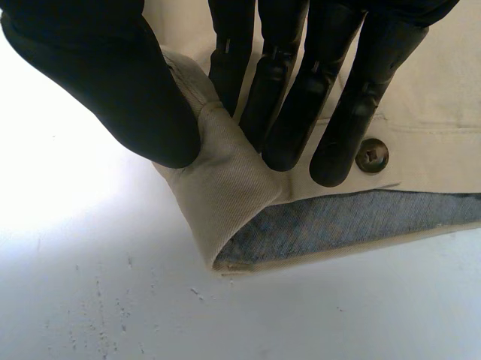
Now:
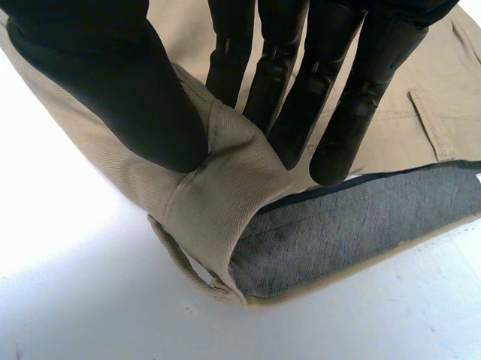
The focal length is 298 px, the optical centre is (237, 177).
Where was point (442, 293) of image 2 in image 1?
out of view
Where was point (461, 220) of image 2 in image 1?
out of view
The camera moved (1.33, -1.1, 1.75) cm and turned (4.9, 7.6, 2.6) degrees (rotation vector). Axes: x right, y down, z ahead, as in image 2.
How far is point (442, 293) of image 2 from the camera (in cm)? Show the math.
Match in image 1: out of view, so can't triangulate
Depth by eye ~ 16.2 cm
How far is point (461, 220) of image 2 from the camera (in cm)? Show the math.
Match in image 1: out of view, so can't triangulate
Depth by eye ~ 19.3 cm
